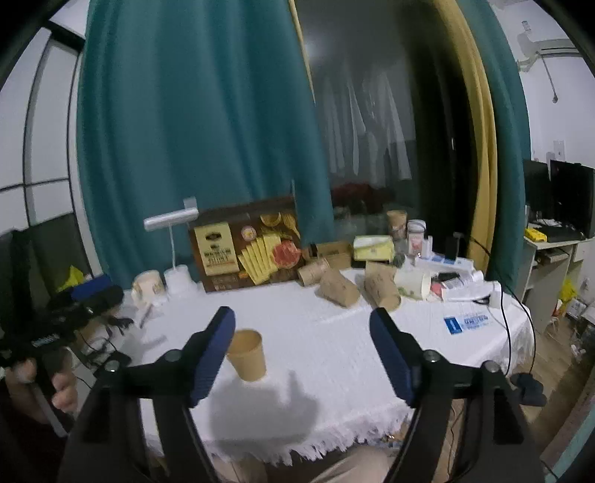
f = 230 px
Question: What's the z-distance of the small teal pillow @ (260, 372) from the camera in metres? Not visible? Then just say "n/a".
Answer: n/a

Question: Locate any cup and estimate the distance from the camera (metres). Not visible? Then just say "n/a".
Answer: (247, 355), 0.321 m

